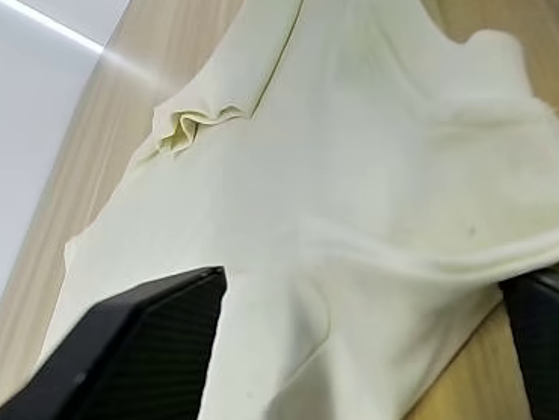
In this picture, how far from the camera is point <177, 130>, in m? From the lens, point <177, 130> is about 0.318 m away.
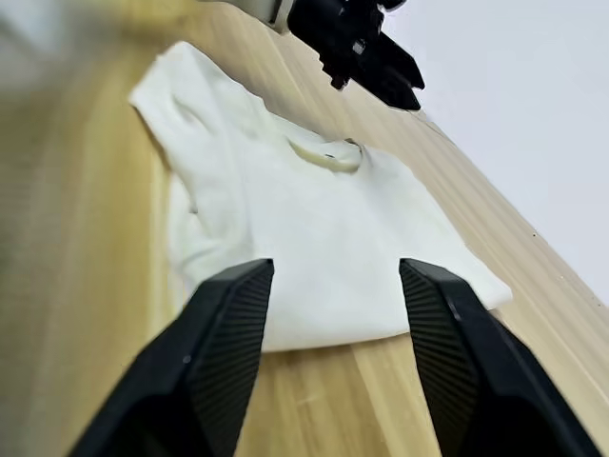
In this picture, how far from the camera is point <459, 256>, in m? From the lens, point <459, 256> is about 0.320 m away.
